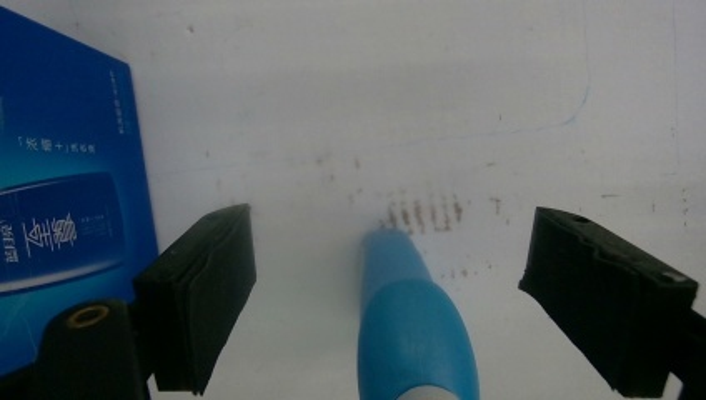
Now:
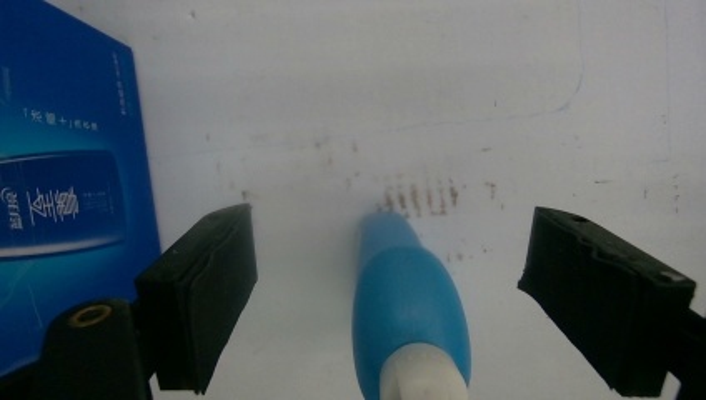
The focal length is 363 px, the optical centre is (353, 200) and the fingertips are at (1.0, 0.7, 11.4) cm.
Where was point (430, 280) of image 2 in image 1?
[437, 318]
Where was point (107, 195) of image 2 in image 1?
[105, 219]
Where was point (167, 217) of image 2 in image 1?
[167, 236]
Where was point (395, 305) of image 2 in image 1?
[401, 346]
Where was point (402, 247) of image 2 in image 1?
[408, 279]
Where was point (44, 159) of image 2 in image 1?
[40, 187]
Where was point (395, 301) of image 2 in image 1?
[401, 341]
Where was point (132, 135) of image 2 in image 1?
[130, 155]
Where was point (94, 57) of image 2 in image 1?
[90, 77]
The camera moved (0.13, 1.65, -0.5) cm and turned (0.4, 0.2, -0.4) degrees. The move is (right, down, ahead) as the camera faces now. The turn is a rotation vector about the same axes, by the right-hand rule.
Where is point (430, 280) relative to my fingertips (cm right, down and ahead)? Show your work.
In image 1: (437, 318)
Lens distortion: small
Without the rotation = (437, 318) rotated by (-0.4, -0.2, 0.4) degrees = (435, 321)
Shift in y = 321 - 280 = 41 px
Pixels from centre = 321 - 200 = 121 px
Depth = (focal length * move down - pixels from centre * move ahead) / shift = (363 * 1.65 - 121 * (-0.5)) / 41 = (598.95 - (-60.5)) / 41 = 659.45 / 41 = 16.1 cm
Right of the camera = (x - centre x) * depth / focal length = (430 - 353) * 16.1 / 363 = 3.4 cm
Down from the camera = (y - centre y) * depth / focal length = (280 - 200) * 16.1 / 363 = 3.5 cm
Offset = (right, down, depth) - fingertips = (3.4, 3.5, 16.1) - (1.0, 0.7, 11.4) = (2.4, 2.8, 4.7) cm
Between the fingers? no
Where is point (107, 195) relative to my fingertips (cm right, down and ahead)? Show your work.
In image 1: (105, 219)
Lens distortion: small
Without the rotation = (105, 219) rotated by (-0.4, -0.2, 0.4) degrees = (103, 220)
Shift in y = 220 - 195 = 25 px
Pixels from centre = 220 - 200 = 20 px
Depth = (focal length * move down - pixels from centre * move ahead) / shift = (363 * 1.65 - 20 * (-0.5)) / 25 = (598.95 - (-10)) / 25 = 608.95 / 25 = 24.4 cm
Right of the camera ≈ -16.7 cm
Down from the camera ≈ -0.3 cm
Offset = (right, down, depth) - fingertips = (-16.7, -0.3, 24.4) - (1.0, 0.7, 11.4) = (-17.7, -1.0, 13.0) cm
Between the fingers? no
